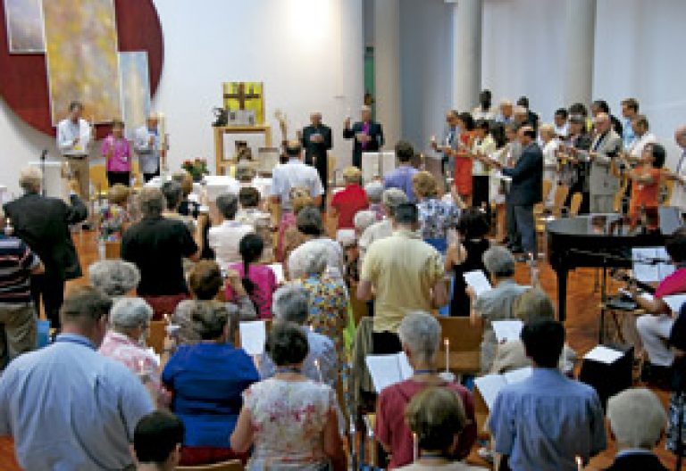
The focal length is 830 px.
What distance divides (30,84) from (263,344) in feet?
31.8

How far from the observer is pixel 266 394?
3.18 meters

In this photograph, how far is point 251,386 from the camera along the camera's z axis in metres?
3.27

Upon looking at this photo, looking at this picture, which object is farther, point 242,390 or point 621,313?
point 621,313

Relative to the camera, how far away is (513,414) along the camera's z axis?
10.8 feet

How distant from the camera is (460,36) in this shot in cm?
1480

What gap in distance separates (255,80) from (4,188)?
5.62m

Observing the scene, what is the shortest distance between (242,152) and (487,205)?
3499mm

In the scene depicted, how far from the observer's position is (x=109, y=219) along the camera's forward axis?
23.2 feet

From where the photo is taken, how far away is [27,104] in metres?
12.5

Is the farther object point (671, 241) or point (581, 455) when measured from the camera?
point (671, 241)

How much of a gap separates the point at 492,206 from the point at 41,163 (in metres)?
5.76

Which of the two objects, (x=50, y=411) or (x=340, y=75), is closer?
(x=50, y=411)

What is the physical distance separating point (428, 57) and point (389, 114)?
138 inches

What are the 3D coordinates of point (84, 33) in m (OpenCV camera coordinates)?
(-4.03, -3.15, 12.91)

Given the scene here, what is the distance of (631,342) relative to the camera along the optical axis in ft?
20.9

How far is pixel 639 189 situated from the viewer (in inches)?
320

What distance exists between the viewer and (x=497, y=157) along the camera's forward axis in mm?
9992

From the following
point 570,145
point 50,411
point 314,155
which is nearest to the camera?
point 50,411

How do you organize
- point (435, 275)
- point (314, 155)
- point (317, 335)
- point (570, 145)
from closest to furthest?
point (317, 335), point (435, 275), point (570, 145), point (314, 155)

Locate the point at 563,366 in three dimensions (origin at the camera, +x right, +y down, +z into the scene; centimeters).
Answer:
(105, 62, 395)

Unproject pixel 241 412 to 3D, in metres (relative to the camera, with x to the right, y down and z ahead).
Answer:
(-0.39, 0.69, 3.20)

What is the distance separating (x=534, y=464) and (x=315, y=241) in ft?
7.62
